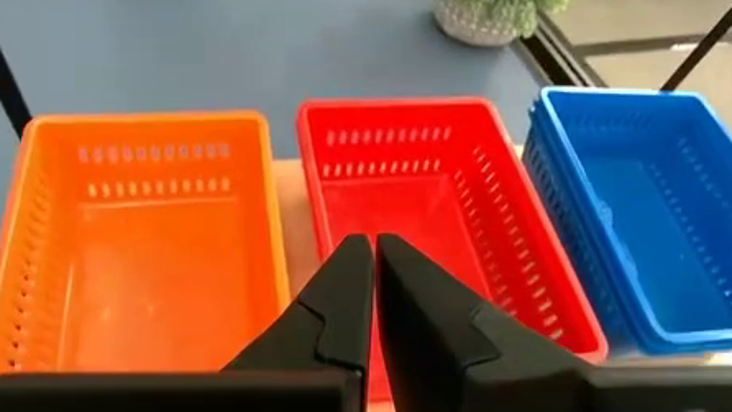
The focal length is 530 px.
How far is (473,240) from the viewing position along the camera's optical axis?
1.053 ft

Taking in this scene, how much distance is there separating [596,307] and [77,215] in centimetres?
27.5

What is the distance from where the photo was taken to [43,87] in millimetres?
387

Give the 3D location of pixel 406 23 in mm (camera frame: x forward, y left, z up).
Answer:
(511, -38, 177)

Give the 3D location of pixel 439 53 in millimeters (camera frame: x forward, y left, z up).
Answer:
(493, -67, 142)

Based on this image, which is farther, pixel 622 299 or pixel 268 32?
pixel 268 32

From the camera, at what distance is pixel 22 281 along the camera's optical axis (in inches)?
8.54

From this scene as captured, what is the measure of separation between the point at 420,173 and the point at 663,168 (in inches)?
6.63

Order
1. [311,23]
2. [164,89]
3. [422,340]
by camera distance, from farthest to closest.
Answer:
[311,23] > [164,89] > [422,340]

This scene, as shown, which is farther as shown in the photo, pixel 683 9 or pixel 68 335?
pixel 683 9

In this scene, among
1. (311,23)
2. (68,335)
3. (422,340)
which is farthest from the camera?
(311,23)

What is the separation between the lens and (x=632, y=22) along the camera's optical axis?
87.16 inches

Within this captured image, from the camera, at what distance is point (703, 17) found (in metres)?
2.335

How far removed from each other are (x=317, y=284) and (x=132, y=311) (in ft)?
0.726

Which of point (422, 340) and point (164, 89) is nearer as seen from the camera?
point (422, 340)

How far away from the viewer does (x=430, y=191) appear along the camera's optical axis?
1.101ft

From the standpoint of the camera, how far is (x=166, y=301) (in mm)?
274

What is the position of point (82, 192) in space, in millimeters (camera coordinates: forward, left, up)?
(279, 153, 7)

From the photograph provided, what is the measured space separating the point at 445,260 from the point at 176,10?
335mm

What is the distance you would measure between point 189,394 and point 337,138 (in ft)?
0.889

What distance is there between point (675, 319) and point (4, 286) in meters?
0.339

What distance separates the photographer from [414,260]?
93 mm

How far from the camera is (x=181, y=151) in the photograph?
27.5cm
